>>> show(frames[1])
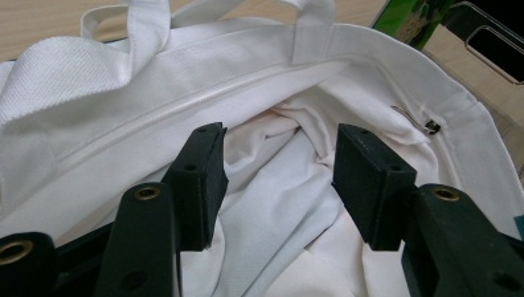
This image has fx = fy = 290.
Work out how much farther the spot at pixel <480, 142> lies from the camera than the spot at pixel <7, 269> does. 11.5 centimetres
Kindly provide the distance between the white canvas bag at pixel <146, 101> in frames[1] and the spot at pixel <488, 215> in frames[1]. 19.4 centimetres
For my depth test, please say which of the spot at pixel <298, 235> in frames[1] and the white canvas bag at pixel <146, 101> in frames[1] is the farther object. The spot at pixel <298, 235> in frames[1]
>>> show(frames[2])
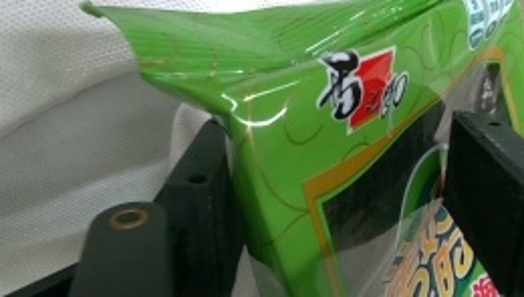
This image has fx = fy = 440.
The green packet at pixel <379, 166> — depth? 7.9 centimetres
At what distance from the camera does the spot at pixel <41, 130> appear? 11.8 centimetres
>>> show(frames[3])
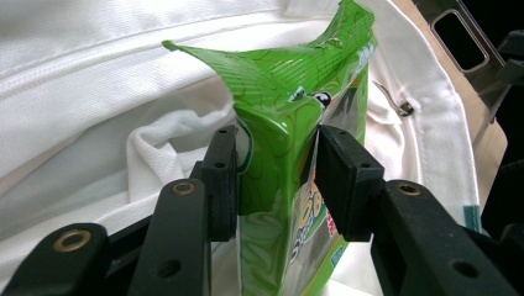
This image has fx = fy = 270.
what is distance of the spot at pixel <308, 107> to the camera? 8.9 centimetres
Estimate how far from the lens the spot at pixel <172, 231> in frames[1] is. 6.2 centimetres
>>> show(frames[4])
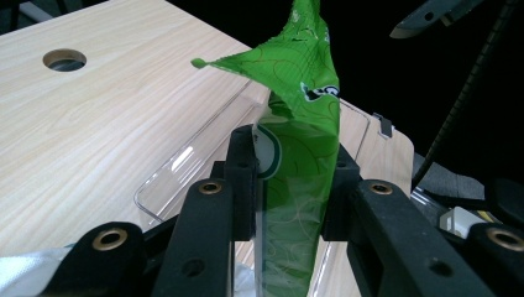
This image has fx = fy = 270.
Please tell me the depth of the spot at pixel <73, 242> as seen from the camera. 23.8 centimetres
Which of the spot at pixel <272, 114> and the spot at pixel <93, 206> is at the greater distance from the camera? The spot at pixel <93, 206>
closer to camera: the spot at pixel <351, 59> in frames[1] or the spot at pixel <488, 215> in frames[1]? The spot at pixel <488, 215> in frames[1]
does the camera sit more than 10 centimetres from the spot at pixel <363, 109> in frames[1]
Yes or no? Yes
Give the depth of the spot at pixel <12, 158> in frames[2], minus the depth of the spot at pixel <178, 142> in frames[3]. -4.3 centimetres
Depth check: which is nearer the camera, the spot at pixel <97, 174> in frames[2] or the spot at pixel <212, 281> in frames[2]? The spot at pixel <212, 281> in frames[2]
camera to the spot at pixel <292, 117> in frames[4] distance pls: 6.7 centimetres
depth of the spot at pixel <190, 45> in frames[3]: 13.2 centimetres
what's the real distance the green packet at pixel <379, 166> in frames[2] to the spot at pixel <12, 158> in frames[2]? 9.0 centimetres
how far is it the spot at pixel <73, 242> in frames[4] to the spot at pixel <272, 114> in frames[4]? 25.7 centimetres
